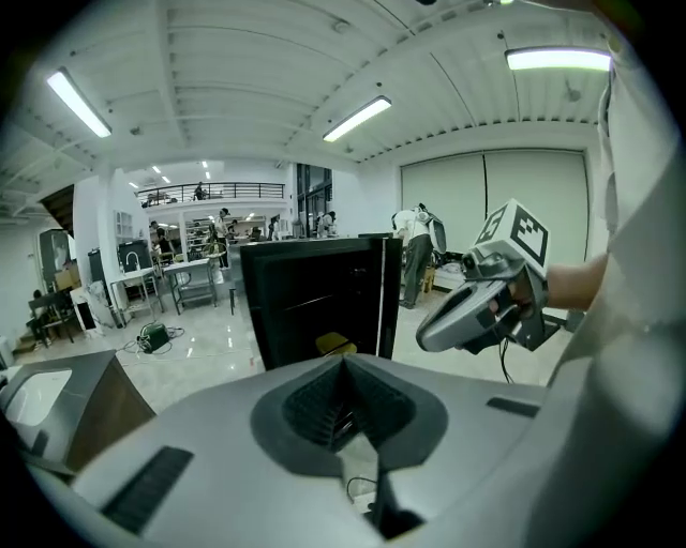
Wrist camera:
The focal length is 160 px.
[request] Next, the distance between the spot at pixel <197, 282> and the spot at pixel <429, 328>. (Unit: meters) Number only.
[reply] 3.345
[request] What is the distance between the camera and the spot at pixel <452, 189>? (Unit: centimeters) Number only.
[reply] 248.6
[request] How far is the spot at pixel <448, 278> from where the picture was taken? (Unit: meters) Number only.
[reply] 2.630
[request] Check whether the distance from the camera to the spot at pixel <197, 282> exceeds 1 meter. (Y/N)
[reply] Y
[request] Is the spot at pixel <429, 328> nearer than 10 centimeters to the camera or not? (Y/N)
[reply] N
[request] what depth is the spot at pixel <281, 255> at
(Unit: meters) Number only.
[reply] 0.287
